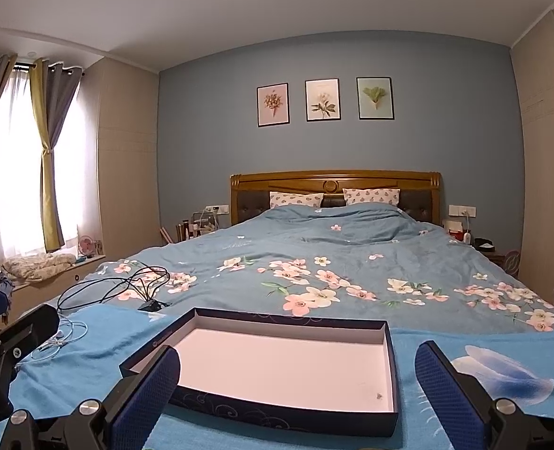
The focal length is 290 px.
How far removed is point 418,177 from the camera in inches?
82.96

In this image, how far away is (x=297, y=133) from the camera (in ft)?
8.032

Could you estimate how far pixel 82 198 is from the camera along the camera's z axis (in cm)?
228.9

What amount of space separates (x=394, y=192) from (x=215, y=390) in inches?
81.27

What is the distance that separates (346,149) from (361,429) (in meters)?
2.342

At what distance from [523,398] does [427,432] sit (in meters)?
0.129

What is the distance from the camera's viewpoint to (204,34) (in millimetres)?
2167

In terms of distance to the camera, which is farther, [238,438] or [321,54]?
[321,54]

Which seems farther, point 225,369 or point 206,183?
point 206,183

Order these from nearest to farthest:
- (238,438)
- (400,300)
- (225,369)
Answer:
1. (238,438)
2. (225,369)
3. (400,300)

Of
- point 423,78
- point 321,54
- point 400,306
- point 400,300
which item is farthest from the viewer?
point 321,54

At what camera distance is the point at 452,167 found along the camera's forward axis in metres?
2.057

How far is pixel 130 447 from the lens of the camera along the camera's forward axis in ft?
0.187

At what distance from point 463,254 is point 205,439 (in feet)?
4.224

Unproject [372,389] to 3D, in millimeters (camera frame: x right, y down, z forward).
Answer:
(100, 173, 259)

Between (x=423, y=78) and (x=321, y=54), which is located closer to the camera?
(x=423, y=78)

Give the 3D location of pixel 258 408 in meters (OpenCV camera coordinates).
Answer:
(-0.019, 0.158, 0.216)

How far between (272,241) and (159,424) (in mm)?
1093

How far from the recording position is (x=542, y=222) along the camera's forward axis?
60.84 inches

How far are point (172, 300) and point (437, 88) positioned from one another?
2.483 m

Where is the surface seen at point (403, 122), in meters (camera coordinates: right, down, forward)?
(1.021, -0.886, 2.148)

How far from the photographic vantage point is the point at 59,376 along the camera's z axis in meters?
0.267

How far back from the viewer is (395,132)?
218.2cm
